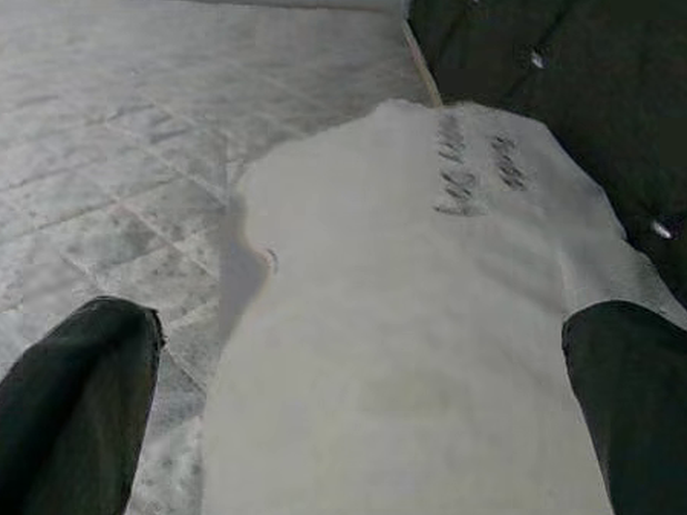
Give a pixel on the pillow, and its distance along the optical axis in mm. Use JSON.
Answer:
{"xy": [439, 381], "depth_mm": 308}

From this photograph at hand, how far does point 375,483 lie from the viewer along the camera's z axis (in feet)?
0.929

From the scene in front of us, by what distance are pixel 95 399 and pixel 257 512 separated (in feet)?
0.843

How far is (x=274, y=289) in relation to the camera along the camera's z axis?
40.7 cm

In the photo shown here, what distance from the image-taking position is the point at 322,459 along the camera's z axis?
0.302 metres

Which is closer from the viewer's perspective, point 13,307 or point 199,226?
point 13,307

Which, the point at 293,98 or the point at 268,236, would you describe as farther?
the point at 293,98

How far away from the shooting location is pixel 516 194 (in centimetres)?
42.6

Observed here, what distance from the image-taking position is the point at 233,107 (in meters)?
0.888

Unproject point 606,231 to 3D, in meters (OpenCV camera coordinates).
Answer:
(0.174, -0.017, 0.418)

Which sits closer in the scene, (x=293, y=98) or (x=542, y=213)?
(x=542, y=213)

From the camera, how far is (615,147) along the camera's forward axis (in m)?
0.485

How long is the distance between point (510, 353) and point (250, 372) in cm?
15.1

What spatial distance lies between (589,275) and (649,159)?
0.433 feet

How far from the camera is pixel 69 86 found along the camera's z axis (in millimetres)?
895

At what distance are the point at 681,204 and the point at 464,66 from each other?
1.663ft

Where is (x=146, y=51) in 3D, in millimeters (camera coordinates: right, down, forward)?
(-321, -336, 1013)

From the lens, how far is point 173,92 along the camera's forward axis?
0.910 metres
